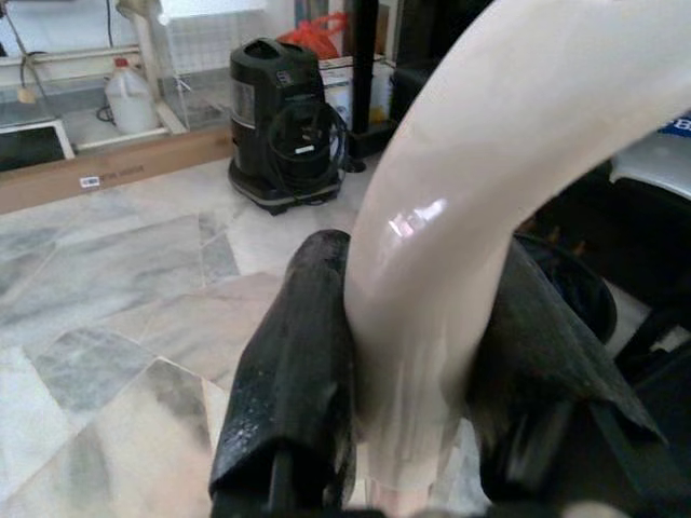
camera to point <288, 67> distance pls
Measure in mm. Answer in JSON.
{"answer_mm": 1074}
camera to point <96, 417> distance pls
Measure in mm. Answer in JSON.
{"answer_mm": 783}
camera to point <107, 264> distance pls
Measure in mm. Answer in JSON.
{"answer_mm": 1065}
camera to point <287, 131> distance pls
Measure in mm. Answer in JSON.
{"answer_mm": 1091}
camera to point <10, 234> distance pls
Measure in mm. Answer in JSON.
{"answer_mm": 1128}
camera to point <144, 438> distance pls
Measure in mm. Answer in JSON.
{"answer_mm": 761}
